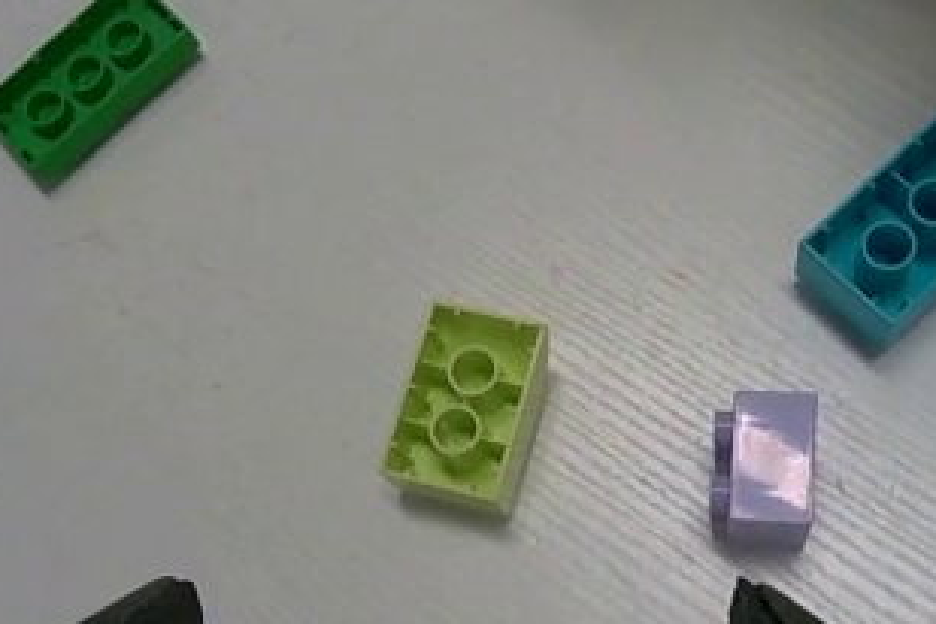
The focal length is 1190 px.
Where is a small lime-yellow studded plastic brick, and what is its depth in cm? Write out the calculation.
Position in the image: (468, 416)
Endpoints: (443, 502), (497, 316)
Size in the image = √((497 - 443)² + (502 - 316)²) = 194 px
Physical size ≈ 5.0 cm
Depth = focal length · physical size / size in the image = 1190 · 5.0 / 194 = 30.7 cm
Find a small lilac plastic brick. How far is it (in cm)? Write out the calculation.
Position in the image: (764, 437)
Endpoints: (760, 545), (765, 391)
Size in the image = √((765 - 760)² + (545 - 391)²) = 154 px
Physical size ≈ 3.7 cm
Depth = focal length · physical size / size in the image = 1190 · 3.7 / 154 = 28.6 cm
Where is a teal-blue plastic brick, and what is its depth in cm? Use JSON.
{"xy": [886, 255], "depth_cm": 30.3}
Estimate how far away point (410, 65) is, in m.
0.351
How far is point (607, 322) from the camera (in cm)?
32.2
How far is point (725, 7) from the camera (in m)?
0.338
